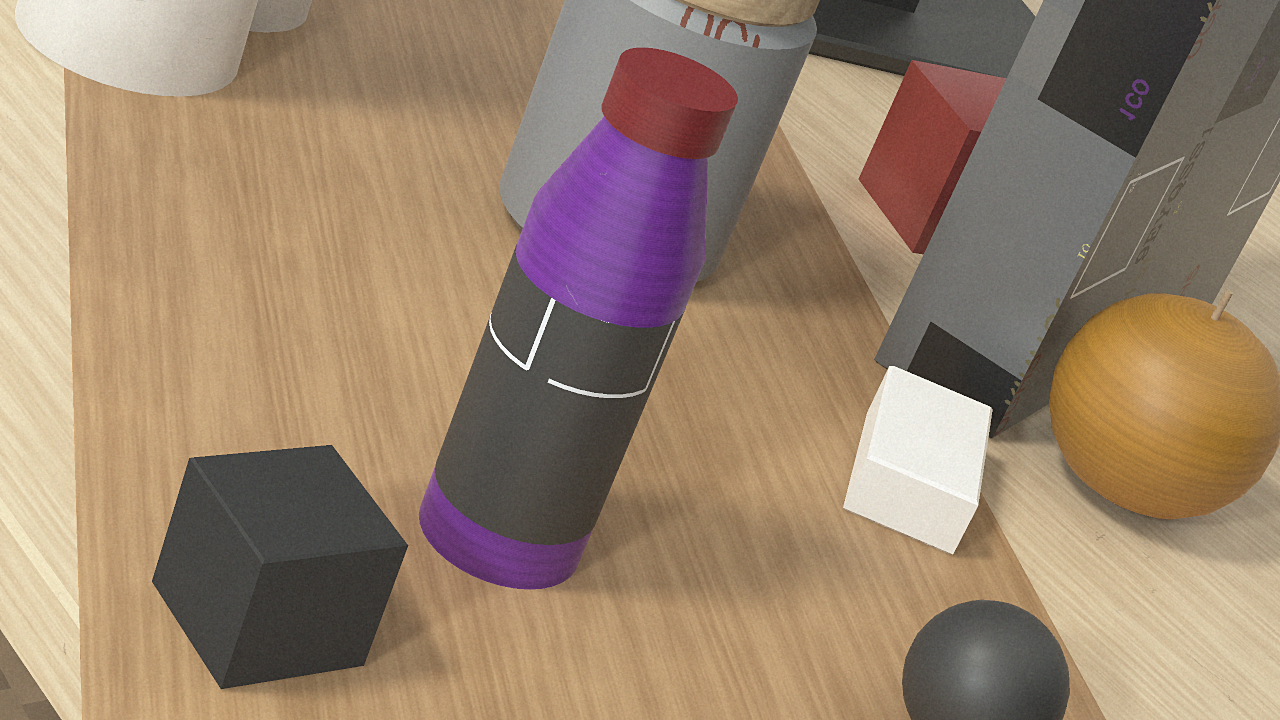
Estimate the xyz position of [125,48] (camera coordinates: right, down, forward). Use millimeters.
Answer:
(-166, -101, 741)

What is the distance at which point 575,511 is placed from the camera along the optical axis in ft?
1.920

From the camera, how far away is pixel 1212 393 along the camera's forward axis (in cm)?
70.3

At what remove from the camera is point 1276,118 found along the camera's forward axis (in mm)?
819

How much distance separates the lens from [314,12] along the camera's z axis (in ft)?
2.791

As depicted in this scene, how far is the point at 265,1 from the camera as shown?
0.814m

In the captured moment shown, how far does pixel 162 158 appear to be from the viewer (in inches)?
28.31

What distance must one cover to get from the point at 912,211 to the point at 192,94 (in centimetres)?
27.1

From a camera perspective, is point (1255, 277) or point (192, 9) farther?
point (1255, 277)

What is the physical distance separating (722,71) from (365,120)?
0.477 feet

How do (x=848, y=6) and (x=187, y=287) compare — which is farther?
(x=848, y=6)

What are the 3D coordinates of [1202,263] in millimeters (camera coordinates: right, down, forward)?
(210, -36, 855)

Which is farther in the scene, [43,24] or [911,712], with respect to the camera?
[43,24]

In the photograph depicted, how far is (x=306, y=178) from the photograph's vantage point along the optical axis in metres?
0.741

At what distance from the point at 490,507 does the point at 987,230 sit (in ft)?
0.746

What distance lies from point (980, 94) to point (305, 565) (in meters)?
0.433

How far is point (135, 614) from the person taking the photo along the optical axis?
1.752 feet

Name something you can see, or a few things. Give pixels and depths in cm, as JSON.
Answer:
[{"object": "bottle", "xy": [580, 329], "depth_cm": 55.4}]
